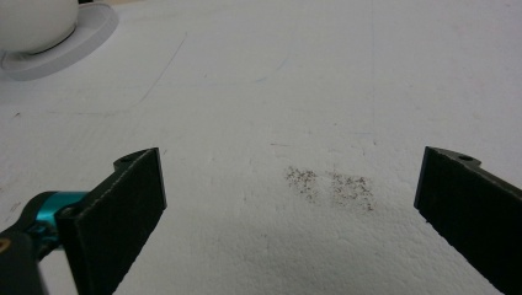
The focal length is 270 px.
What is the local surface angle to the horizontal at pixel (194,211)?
About 0°.
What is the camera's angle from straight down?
About 39°.
